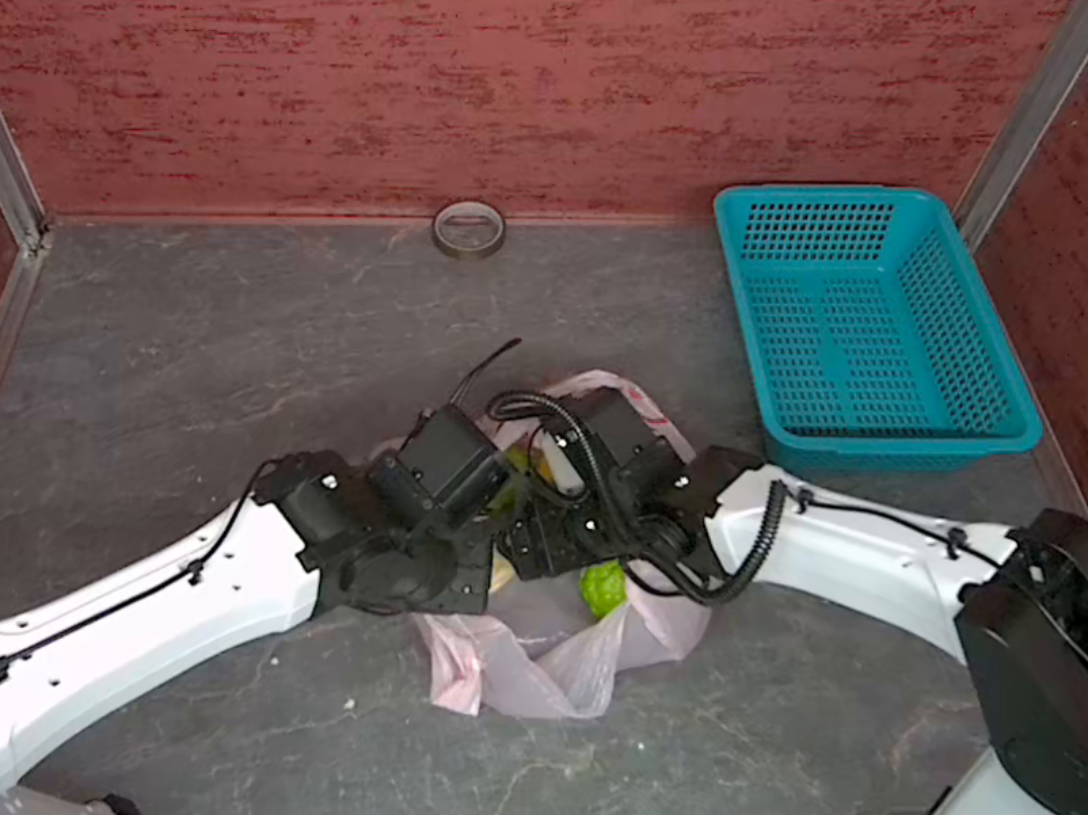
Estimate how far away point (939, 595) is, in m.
0.511
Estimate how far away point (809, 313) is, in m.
1.154
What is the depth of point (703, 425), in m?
1.062
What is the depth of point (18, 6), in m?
1.041
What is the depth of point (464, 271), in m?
1.204
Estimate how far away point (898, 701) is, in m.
0.873
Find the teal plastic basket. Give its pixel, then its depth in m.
(875, 339), 1.130 m
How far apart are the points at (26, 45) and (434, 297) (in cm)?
53.3
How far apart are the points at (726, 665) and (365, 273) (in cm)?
59.3
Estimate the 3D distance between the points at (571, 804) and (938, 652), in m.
0.370
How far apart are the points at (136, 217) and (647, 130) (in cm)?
65.0
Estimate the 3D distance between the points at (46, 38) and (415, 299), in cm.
49.7
